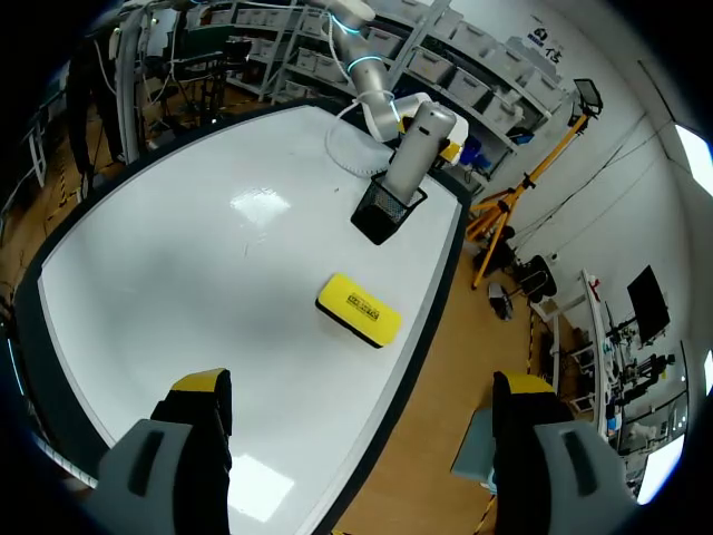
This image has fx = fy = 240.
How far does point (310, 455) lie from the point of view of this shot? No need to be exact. 200 mm.
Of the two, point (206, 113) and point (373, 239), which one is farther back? Point (206, 113).
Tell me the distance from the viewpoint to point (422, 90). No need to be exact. 1639 mm.
